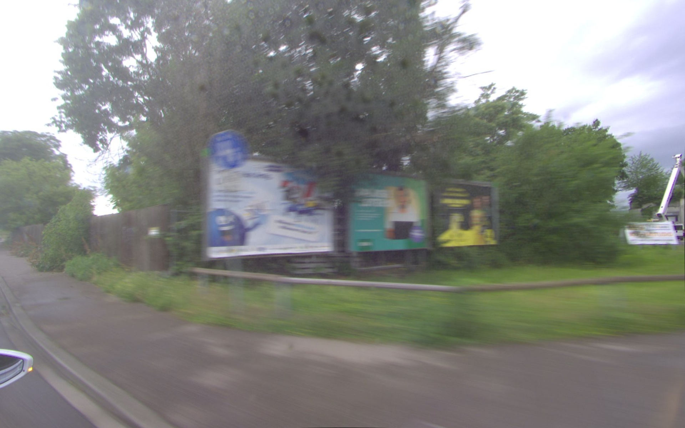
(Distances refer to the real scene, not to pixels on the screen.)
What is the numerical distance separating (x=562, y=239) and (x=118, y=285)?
15.1 meters

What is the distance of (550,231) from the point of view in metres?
14.6

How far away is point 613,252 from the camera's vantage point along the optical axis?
14.1 m

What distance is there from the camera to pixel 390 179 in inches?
481

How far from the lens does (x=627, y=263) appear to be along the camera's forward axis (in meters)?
14.7

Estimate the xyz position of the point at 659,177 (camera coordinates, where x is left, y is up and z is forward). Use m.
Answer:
(-61.13, 7.94, 67.57)

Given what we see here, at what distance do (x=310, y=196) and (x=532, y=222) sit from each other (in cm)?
1035

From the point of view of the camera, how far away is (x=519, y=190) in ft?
51.3

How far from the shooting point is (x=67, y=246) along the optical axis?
13.6 m

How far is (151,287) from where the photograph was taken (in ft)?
24.0

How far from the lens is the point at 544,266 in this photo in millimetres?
14439

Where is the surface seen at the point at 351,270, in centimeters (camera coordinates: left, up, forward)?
(-27, -152, 1120)

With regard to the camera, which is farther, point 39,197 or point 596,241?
point 39,197

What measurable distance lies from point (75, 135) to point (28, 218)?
12.5 metres

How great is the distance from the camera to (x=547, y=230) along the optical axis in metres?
14.7

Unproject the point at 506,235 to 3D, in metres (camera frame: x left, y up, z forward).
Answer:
(-7.92, -0.69, 17.01)

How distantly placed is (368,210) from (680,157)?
72485mm

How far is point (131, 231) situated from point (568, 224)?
1566 cm

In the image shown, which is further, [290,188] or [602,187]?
[602,187]

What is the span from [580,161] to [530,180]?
2545mm

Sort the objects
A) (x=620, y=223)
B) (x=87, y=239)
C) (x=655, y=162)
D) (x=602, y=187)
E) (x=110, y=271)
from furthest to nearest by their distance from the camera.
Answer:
(x=655, y=162), (x=602, y=187), (x=87, y=239), (x=620, y=223), (x=110, y=271)

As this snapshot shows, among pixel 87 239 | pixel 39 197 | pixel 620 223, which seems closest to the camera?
pixel 620 223

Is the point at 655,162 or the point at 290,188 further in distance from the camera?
the point at 655,162
